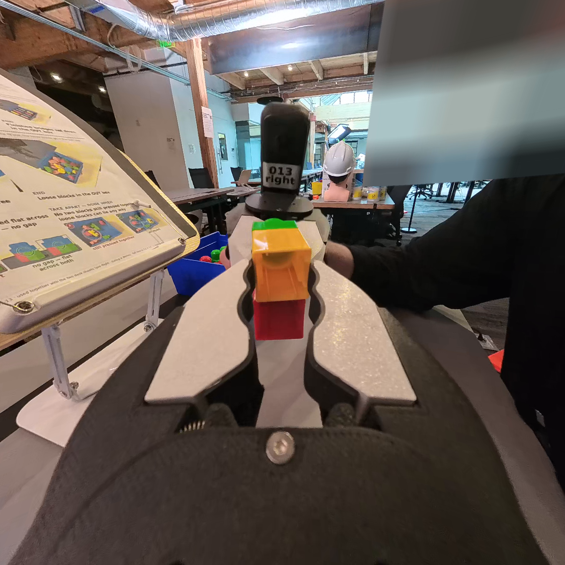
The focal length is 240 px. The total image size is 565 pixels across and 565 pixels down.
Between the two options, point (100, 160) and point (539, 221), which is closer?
point (539, 221)

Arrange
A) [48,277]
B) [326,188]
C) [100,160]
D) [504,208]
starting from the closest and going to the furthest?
[48,277], [504,208], [100,160], [326,188]

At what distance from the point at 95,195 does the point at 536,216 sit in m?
0.540

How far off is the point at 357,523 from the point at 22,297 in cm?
29.2

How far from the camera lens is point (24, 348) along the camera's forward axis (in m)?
0.412

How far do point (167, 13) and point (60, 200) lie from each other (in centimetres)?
532.7

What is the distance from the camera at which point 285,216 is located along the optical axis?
0.238 m

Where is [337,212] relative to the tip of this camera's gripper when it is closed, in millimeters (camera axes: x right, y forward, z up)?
(407, 1623, 508)

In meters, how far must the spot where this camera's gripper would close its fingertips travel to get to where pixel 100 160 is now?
0.384

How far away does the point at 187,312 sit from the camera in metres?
0.089

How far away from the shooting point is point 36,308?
0.197 meters

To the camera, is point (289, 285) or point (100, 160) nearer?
point (289, 285)

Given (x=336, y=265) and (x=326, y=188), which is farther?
(x=326, y=188)

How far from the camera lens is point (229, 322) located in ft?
0.280

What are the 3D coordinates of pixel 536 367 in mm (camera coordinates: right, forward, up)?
(281, 263, -94)

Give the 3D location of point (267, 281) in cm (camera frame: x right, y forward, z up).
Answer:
(-0.8, 13.0, 0.0)

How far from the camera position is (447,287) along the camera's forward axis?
1.267 feet

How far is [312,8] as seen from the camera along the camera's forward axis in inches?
109.73

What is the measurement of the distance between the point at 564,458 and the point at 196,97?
5090mm

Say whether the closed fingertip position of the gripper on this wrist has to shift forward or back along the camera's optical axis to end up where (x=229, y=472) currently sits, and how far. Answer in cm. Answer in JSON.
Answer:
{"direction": "back", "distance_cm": 9.7}

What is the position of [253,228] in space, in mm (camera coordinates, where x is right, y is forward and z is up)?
(-18, 150, 34)

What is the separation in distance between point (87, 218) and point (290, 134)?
0.859 ft

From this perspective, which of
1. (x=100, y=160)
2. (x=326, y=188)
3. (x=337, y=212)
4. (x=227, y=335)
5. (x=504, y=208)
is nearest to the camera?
(x=227, y=335)

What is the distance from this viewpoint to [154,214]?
14.57 inches

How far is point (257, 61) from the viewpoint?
3702 mm

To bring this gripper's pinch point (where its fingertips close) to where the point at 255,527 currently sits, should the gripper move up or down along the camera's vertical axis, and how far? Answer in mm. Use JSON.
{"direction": "down", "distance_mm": 51}

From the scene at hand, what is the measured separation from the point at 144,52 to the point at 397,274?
728.9 cm
